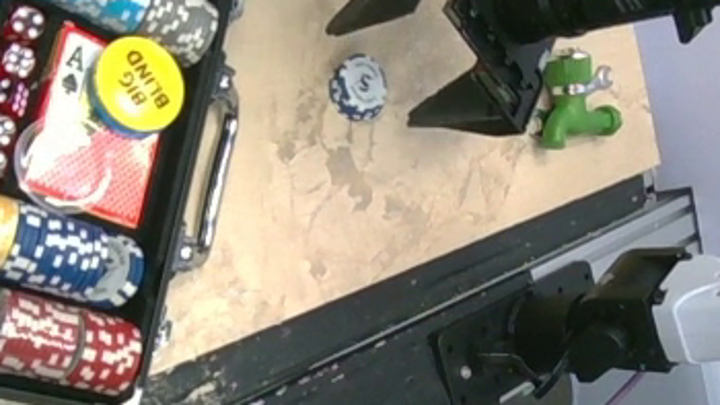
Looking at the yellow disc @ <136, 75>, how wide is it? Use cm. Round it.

5 cm

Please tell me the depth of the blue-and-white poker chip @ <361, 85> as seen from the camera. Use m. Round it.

0.60 m

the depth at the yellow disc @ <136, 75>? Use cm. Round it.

47 cm

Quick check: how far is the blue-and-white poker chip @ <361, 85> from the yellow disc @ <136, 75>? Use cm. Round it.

18 cm

